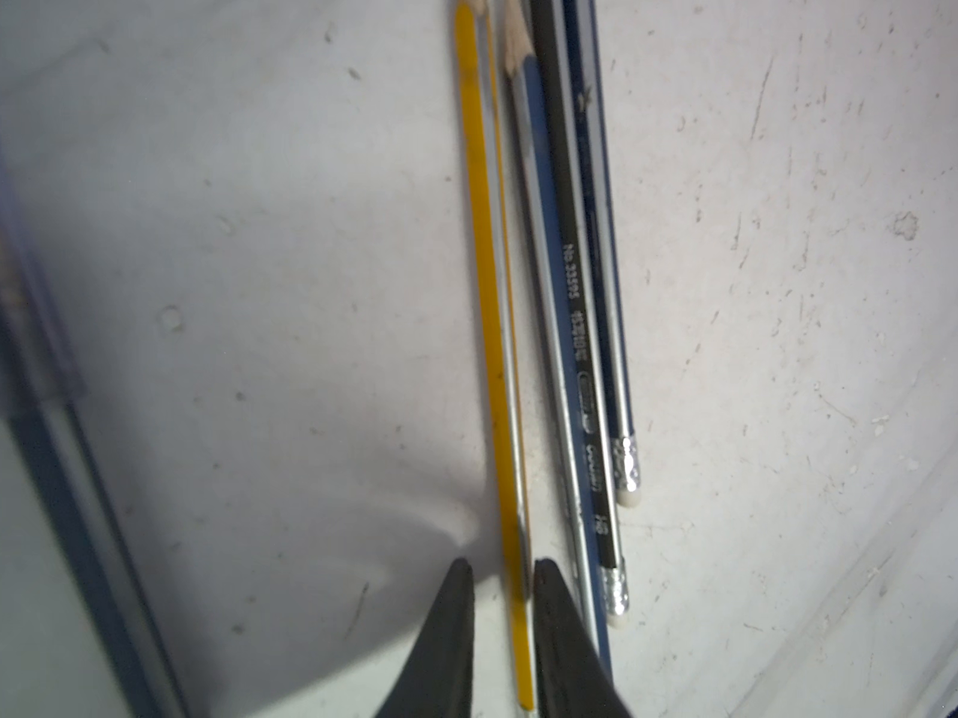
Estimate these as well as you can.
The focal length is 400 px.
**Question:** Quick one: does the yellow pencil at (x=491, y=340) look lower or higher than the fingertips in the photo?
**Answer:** Higher.

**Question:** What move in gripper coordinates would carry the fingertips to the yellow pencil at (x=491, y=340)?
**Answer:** 0.4 cm to the left, then 4.9 cm up, then 2.0 cm forward.

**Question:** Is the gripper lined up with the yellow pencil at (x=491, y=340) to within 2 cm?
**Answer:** No.

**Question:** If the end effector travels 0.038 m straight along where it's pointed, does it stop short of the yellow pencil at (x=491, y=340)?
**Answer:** No.

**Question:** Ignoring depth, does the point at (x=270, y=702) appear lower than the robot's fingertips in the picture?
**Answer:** Yes.

